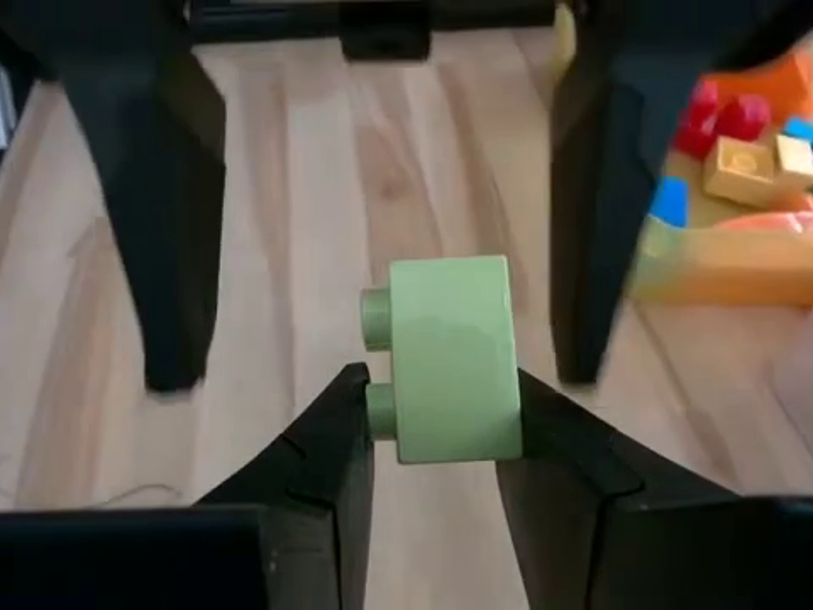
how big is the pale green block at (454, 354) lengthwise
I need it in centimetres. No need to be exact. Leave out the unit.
3
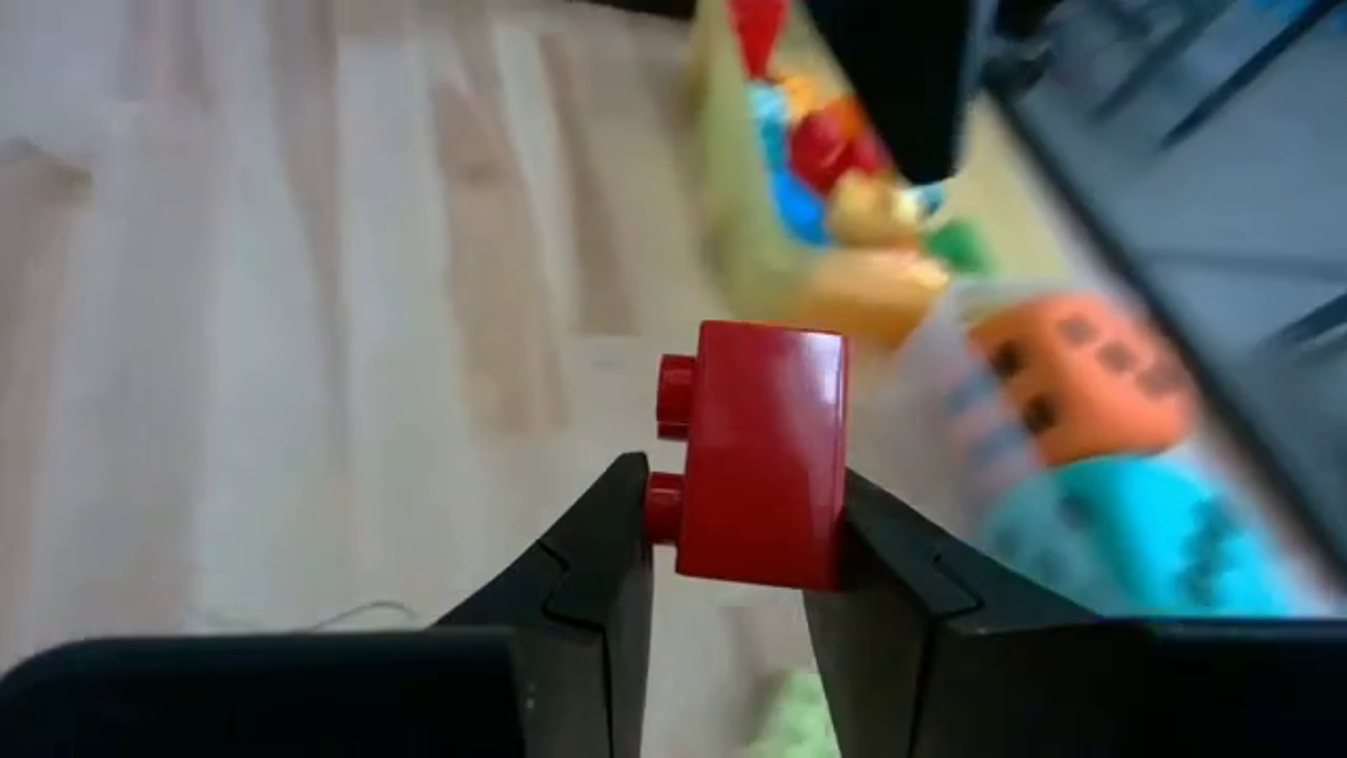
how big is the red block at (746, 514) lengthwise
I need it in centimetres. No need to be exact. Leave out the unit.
3
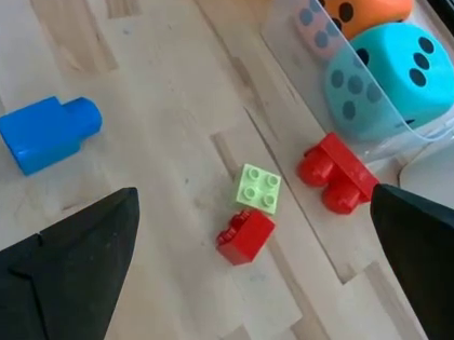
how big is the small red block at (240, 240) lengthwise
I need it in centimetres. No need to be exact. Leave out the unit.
4
